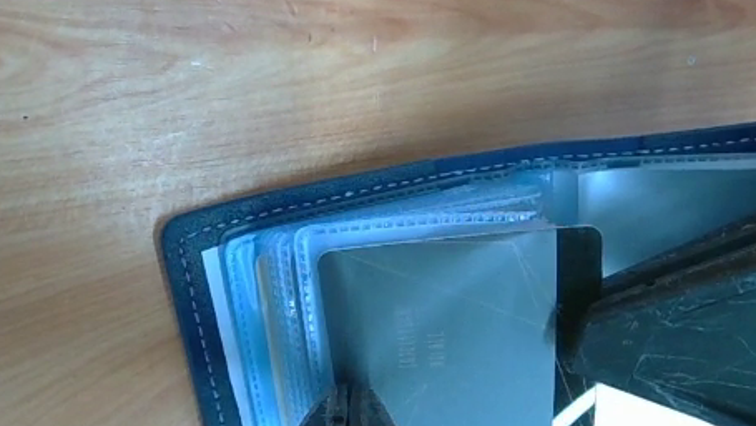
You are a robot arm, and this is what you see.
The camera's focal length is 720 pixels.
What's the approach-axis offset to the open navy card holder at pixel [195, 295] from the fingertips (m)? 0.010
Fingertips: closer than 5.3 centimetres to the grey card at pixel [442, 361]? yep
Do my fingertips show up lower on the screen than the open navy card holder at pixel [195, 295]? yep
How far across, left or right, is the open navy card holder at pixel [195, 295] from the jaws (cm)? 2.9 left
